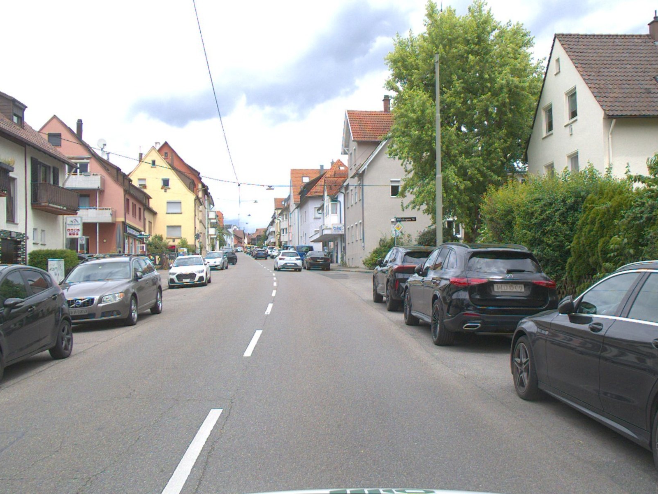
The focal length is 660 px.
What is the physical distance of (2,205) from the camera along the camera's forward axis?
28572mm

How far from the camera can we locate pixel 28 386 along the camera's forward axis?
8015mm

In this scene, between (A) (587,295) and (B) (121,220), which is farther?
(B) (121,220)

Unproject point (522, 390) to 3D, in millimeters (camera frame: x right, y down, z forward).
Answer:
(2093, 1483, 7152)

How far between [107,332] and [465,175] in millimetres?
25338

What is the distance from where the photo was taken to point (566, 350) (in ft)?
19.6

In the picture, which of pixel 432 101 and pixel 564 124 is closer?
pixel 564 124

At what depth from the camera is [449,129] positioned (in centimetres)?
3622

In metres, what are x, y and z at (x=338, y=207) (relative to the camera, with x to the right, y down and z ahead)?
(0.97, -3.70, 65.89)

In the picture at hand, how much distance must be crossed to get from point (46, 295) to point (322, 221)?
226ft

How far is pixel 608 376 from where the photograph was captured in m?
5.21

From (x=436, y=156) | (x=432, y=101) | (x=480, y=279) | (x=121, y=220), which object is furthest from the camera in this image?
(x=121, y=220)

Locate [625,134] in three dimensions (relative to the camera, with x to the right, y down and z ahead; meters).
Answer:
(12.11, -4.36, 26.77)

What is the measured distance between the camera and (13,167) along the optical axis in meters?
27.4

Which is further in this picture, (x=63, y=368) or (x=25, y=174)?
(x=25, y=174)

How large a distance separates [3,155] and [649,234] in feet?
85.9

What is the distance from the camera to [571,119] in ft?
100

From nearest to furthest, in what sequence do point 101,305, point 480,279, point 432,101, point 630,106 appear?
point 480,279
point 101,305
point 630,106
point 432,101

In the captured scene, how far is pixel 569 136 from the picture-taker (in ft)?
99.0

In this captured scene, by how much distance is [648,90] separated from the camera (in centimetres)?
2785

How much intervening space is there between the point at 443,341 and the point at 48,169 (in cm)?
2935

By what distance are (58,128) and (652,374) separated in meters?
61.7

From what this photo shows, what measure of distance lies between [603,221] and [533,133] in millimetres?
20253
